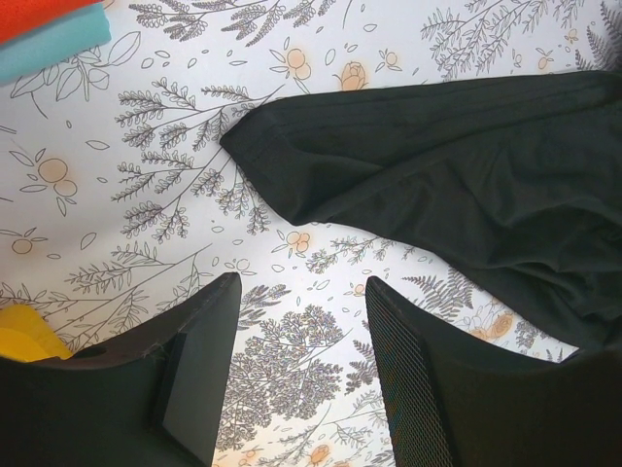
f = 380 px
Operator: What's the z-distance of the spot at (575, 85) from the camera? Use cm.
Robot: 30.3
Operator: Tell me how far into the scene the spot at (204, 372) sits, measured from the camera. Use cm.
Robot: 10.0
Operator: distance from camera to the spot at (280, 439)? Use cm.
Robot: 30.7
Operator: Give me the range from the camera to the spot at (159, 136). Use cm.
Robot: 19.8
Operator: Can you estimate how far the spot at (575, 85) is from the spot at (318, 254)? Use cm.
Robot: 25.2
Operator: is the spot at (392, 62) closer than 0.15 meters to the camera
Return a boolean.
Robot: False
